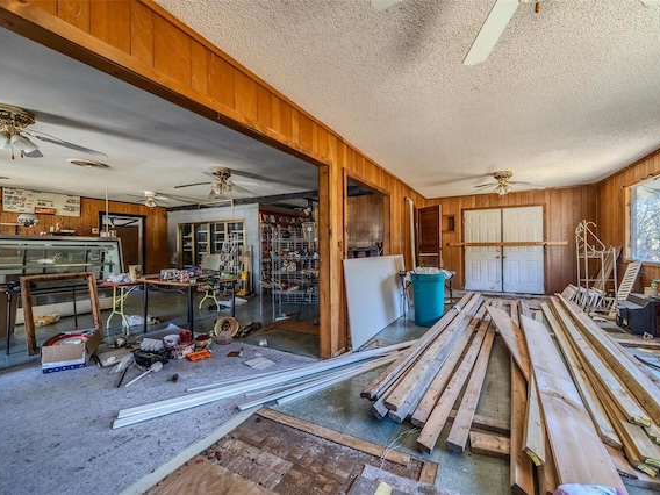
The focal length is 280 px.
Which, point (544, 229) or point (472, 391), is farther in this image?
point (544, 229)

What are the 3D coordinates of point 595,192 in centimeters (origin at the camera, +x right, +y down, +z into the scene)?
(597, -124, 598)

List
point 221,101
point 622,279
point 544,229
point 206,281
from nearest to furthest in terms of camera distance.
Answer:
point 221,101, point 206,281, point 622,279, point 544,229

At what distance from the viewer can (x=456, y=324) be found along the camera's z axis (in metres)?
3.54

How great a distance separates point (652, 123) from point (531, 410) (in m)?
3.59

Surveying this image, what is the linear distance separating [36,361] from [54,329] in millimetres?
1550

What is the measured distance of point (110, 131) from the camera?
3243 millimetres

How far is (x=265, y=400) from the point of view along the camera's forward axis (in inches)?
87.5

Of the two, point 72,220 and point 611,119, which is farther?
point 72,220

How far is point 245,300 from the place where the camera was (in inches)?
251

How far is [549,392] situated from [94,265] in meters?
6.63

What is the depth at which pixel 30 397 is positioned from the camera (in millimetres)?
2425

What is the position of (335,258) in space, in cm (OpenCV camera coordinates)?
(7, 12, 316)

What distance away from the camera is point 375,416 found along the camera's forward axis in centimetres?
197

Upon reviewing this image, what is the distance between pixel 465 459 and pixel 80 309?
6492mm

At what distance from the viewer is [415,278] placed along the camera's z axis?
4307mm

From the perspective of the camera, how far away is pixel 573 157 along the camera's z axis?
4.12 m

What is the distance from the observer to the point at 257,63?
79.5 inches

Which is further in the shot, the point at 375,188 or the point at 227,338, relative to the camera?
the point at 375,188

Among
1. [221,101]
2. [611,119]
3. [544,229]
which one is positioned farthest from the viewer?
[544,229]

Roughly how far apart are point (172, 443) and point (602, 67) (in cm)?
401

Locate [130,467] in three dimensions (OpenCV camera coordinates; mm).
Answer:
(-1123, 1248, 1620)

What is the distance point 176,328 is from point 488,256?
7.18m
